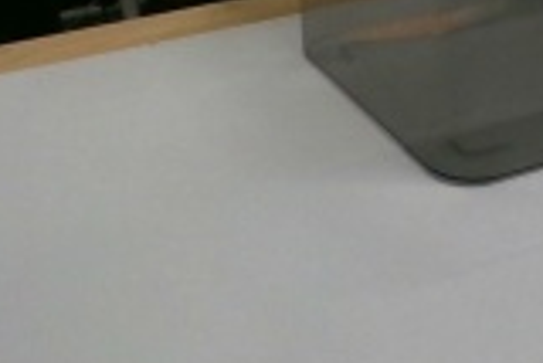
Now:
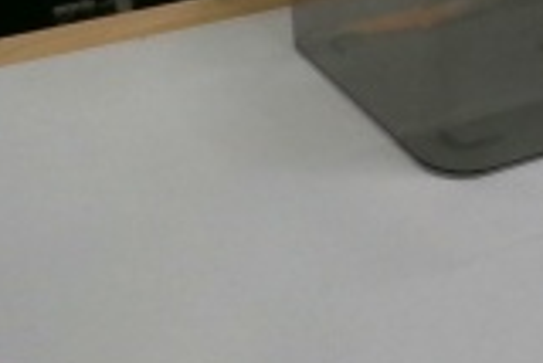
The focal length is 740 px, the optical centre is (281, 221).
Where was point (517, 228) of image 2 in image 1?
[525, 236]
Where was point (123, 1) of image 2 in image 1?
[130, 7]
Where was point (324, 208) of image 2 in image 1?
[332, 214]
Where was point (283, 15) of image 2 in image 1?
[293, 22]
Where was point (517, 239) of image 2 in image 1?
[525, 246]
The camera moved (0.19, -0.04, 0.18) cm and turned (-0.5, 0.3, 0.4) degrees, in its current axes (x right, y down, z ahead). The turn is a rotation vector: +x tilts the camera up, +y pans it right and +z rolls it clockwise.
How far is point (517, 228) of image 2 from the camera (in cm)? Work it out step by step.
In image 1: (525, 236)
Lens distortion: small
Without the rotation = (525, 236) rotated by (0.5, -0.3, -0.4) degrees = (521, 228)
Parallax in x = 521 - 517 = 4 px, too small to triangulate
Depth by eye ≈ 26.8 cm
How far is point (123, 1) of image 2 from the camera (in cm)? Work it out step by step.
In image 1: (130, 7)
Lens distortion: small
Without the rotation = (130, 7) rotated by (0.5, -0.3, -0.4) degrees = (124, 1)
Parallax in x = 124 - 123 = 1 px, too small to triangulate
Depth by eye ≈ 172.9 cm
